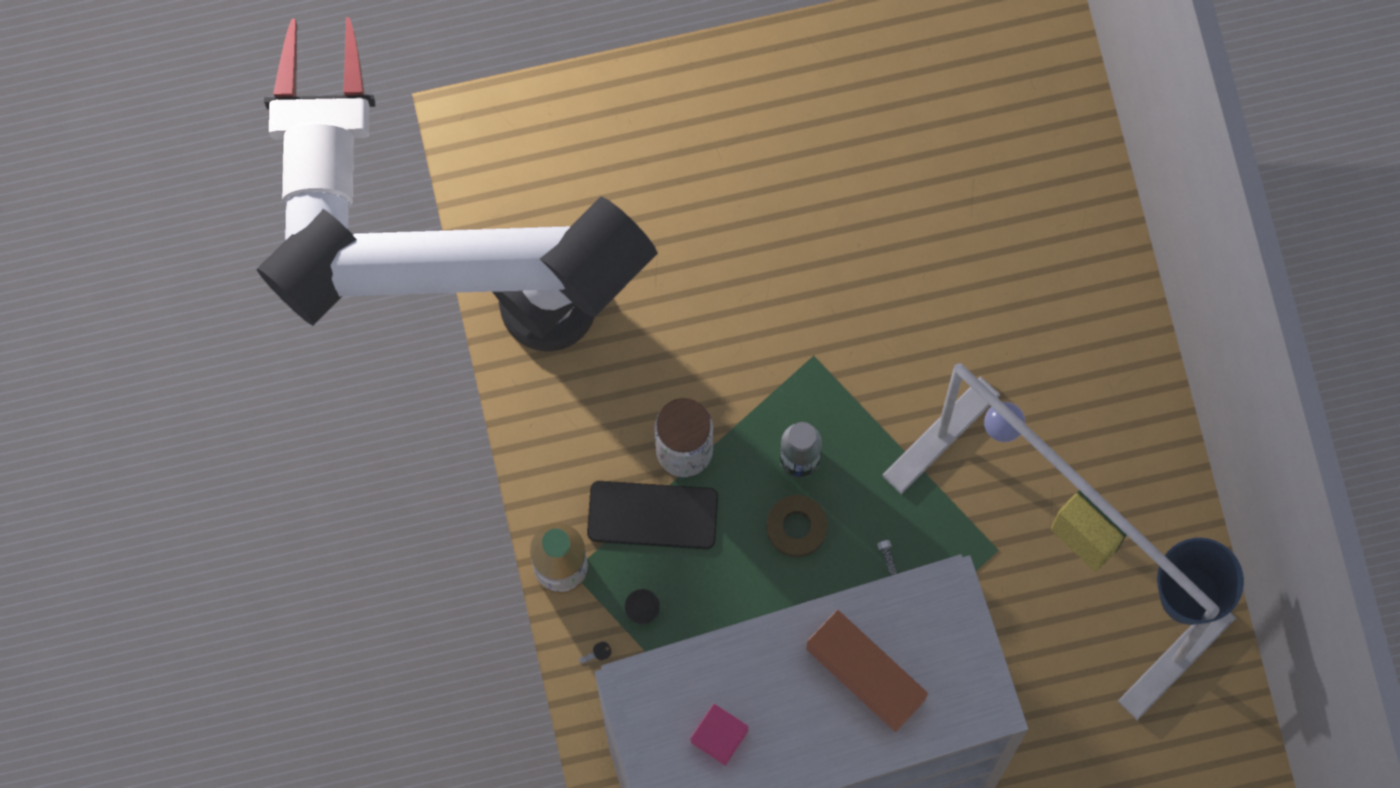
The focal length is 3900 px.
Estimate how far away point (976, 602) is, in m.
3.765
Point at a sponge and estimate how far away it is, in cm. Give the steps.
Position in the image: (1087, 531)
Edge pixels: (1062, 507), (1112, 554)
Span in the image = sqrt((1112 - 1062)^2 + (554 - 507)^2) = 69 px
True span ≈ 7.1 cm
Distance = focal length * true span / span in the image = 3900 * 7.1 / 69 = 401.3 cm
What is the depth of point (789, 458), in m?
4.299
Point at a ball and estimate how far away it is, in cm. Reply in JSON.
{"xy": [1002, 425], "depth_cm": 407.9}
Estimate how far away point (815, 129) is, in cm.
447.9
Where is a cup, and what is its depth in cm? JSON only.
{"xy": [1206, 575], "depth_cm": 413.0}
